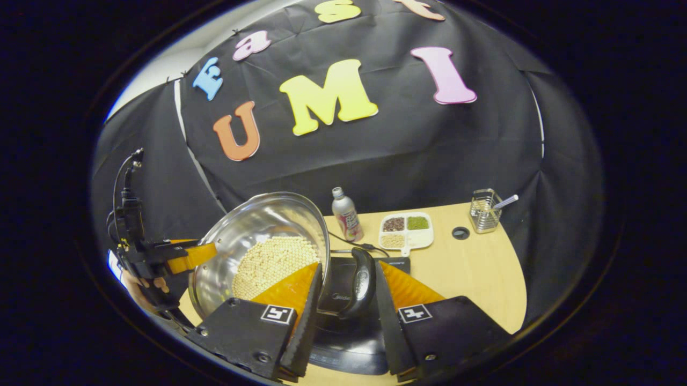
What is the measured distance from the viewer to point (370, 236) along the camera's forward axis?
20.80 inches

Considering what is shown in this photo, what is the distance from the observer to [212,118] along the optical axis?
644 mm

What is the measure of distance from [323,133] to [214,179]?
777 millimetres

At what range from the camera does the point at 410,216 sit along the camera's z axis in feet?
1.764

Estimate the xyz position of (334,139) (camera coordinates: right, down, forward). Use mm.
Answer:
(-44, -266, 660)

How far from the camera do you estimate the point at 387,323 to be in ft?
0.206

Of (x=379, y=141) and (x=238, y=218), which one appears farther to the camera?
(x=379, y=141)

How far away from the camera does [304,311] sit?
2.77 inches

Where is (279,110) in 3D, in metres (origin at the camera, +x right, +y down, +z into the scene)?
(-0.289, -0.432, 0.629)

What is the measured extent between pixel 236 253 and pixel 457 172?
2.460 feet

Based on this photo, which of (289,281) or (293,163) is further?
(293,163)

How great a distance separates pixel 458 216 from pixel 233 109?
3.613 feet

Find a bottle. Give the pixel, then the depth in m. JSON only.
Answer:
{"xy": [346, 214], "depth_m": 0.478}

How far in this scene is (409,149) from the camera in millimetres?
589

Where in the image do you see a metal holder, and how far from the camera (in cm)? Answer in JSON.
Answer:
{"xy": [484, 210], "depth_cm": 33.8}

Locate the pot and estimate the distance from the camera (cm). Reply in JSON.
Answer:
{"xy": [257, 222], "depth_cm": 27.5}

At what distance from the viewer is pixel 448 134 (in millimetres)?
507

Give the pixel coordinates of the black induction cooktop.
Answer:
(348,332)

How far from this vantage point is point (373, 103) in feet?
1.779

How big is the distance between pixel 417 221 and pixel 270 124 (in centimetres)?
75.0

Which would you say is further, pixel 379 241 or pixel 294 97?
pixel 294 97
